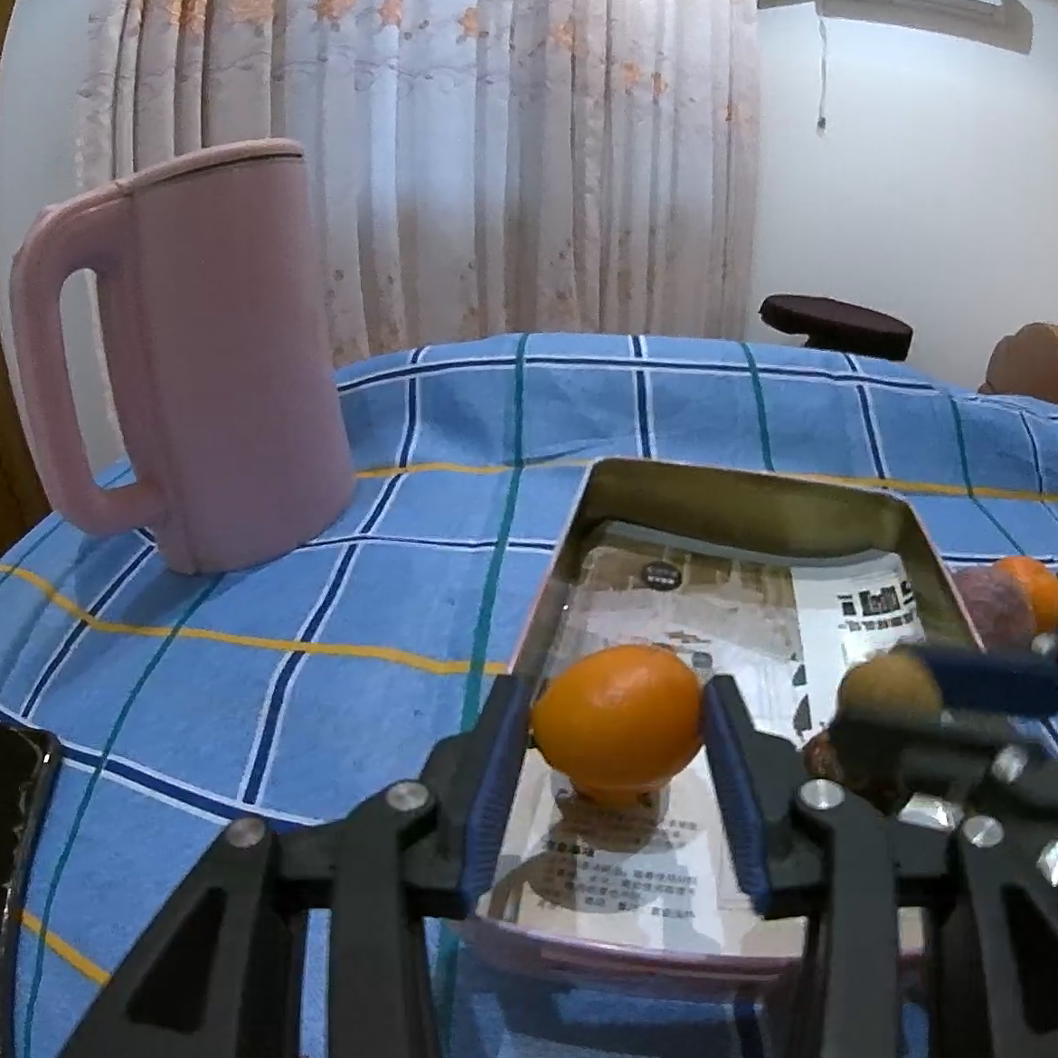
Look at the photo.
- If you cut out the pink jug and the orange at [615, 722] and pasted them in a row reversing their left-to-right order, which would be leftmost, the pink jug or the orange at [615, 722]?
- The orange.
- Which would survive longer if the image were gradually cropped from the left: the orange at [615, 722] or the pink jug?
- The orange.
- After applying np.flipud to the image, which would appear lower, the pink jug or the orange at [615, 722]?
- The pink jug.
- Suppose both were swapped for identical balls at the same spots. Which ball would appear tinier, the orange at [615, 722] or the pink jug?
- The pink jug.
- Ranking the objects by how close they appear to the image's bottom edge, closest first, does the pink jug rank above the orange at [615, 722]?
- No.
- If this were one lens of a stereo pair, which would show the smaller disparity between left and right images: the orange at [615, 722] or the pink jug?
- The pink jug.
